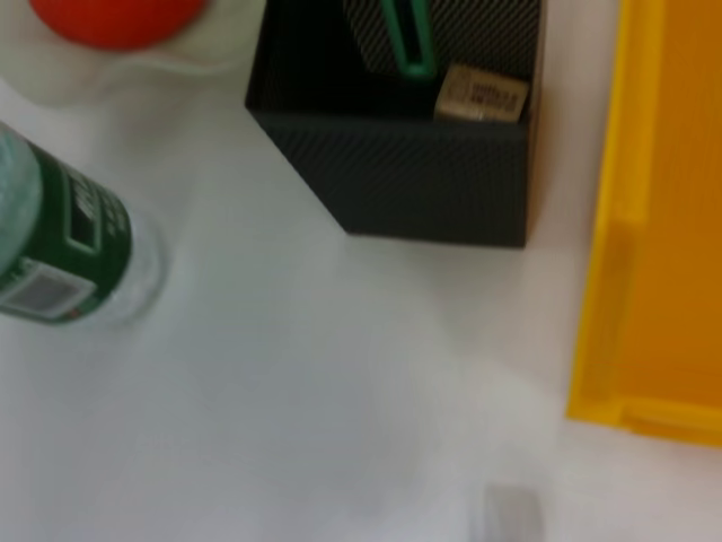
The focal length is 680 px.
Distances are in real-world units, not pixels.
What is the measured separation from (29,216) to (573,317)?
18.3cm

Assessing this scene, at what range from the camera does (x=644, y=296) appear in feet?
0.785

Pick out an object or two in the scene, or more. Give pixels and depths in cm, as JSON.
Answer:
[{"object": "eraser", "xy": [482, 93], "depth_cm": 25.6}]

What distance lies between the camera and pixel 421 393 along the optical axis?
0.250m

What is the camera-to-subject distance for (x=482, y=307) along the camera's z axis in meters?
0.253

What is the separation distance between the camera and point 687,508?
222 mm

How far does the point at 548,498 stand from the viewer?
0.231 m

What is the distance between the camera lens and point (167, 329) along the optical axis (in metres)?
0.278

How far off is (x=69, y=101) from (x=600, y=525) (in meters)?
0.285

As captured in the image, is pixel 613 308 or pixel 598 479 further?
pixel 598 479

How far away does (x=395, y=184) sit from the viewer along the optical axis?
0.208 m

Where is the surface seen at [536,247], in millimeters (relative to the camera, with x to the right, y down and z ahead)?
(63, -9, 255)

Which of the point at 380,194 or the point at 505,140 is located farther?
the point at 380,194

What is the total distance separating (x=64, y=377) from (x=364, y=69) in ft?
0.573

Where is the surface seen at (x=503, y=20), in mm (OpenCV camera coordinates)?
(46, -85, 233)

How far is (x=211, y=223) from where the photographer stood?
11.32 inches

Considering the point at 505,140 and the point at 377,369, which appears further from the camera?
the point at 377,369

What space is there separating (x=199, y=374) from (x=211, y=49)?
14.5cm
